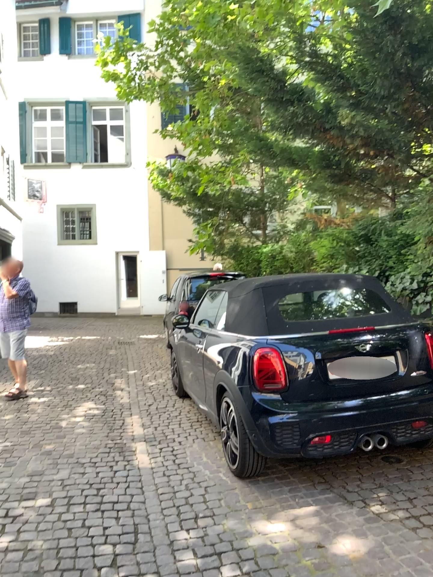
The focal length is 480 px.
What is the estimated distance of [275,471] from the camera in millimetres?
3508

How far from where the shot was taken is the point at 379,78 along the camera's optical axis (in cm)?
419

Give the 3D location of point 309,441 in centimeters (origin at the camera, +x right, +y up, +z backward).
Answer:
(59, -101, -313)

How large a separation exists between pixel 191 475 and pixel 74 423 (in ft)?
5.53

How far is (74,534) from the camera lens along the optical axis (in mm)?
2707

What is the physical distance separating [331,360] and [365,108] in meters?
2.74

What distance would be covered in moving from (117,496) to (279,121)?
3.80 meters

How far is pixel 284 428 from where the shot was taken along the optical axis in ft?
10.2

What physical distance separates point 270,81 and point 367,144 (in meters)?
1.19

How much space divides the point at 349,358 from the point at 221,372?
101cm

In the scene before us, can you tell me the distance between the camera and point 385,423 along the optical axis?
322 centimetres

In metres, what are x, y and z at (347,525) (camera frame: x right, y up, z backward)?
(0.73, -1.34, -2.71)

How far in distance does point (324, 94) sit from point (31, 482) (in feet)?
13.7

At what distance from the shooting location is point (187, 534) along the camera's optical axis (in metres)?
2.70

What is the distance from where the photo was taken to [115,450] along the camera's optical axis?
4023 mm

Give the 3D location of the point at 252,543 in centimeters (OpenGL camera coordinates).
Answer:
(19, -137, -258)

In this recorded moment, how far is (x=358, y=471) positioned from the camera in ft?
11.1

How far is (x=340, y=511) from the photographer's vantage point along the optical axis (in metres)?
2.86
